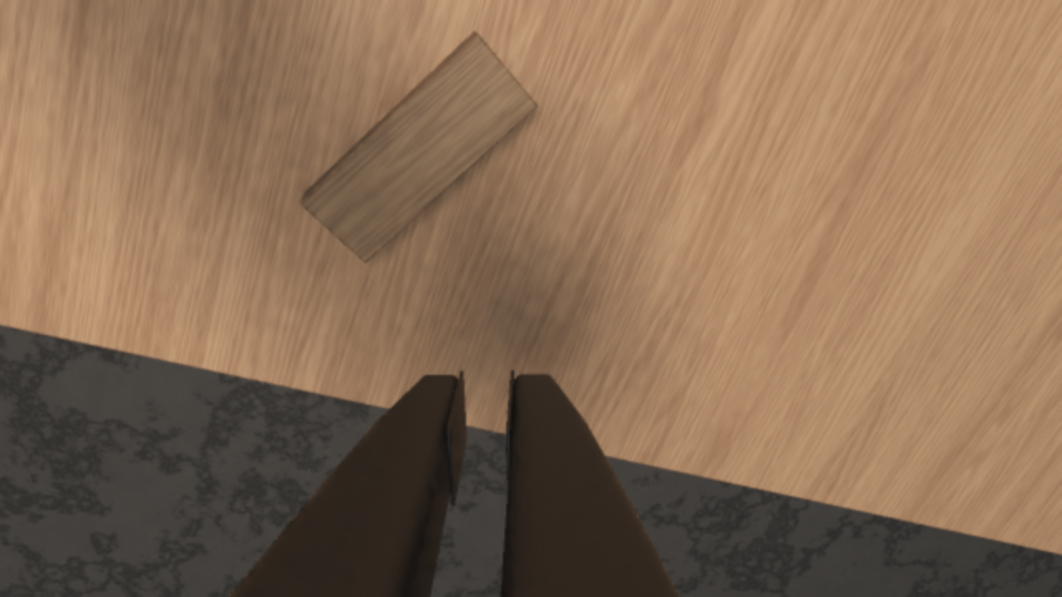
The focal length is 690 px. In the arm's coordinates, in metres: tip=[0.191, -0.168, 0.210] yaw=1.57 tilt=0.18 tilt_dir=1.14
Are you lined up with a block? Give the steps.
Block: at (418, 148)
Spot straight below the gripper: (440, 152)
Error right in the image ~ -0.010 m
Error up in the image ~ 0.002 m
Image right, in the arm's axes = (cos(yaw), sin(yaw)) = (cos(1.57), sin(1.57)) = (0.001, 1.000)
Image up, in the arm's axes = (-sin(yaw), cos(yaw)) = (-1.000, 0.001)
Move = error right * image right + error up * image up = -0.010 * (0.001, 1.000) + 0.002 * (-1.000, 0.001) = (-0.002, -0.010) m
Target = tip + move = (0.191, -0.168) + (-0.002, -0.010) = (0.189, -0.178) m
Distance to move = sqrt((-0.002)**2 + (-0.010)**2) = 0.010 m
Lined up (within 0.02 m)? 0.010 < 0.02, so yes
